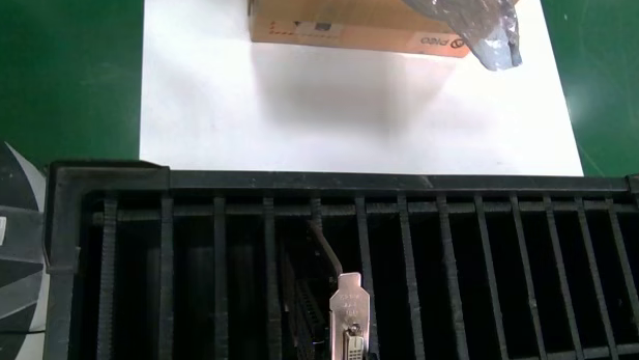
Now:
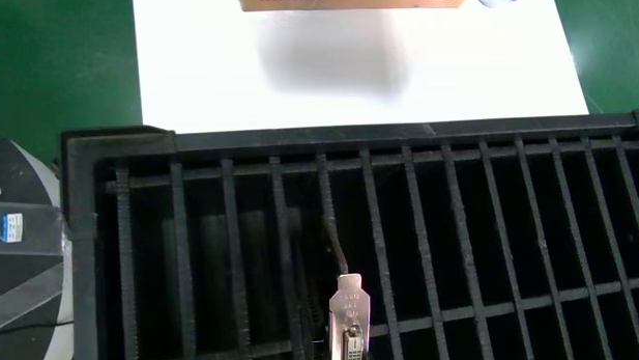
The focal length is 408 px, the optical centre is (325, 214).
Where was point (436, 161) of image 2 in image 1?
[431, 212]
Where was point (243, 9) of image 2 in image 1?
[252, 40]
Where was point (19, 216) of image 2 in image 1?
[2, 219]
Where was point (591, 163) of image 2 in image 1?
[584, 224]
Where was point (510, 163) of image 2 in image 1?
[504, 219]
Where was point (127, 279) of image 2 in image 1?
[105, 316]
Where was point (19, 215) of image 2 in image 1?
[3, 218]
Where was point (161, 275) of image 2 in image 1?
[141, 308]
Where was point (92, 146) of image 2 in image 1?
[83, 177]
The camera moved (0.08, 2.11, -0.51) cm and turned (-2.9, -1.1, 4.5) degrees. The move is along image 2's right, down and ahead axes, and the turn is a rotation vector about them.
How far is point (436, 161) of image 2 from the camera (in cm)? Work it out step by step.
Match in image 1: (431, 212)
Lens distortion: small
Corrected for the turn = (431, 212) rotated by (2.9, 1.1, -4.5) degrees = (438, 183)
Parallax in y = 183 - 161 = 22 px
Pixels from centre = 183 - 214 = -31 px
Depth = (focal length * move down - pixels from centre * move ahead) / parallax = (408 * 2.11 - (-31) * (-0.51)) / 22 = (860.88 - 15.81) / 22 = 845.07 / 22 = 38.4 cm
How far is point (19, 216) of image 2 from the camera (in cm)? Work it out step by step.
Match in image 1: (2, 219)
Lens distortion: small
Corrected for the turn = (2, 219) rotated by (2.9, 1.1, -4.5) degrees = (15, 223)
Parallax in y = 223 - 216 = 7 px, too small to triangulate
Depth ≈ 79.3 cm
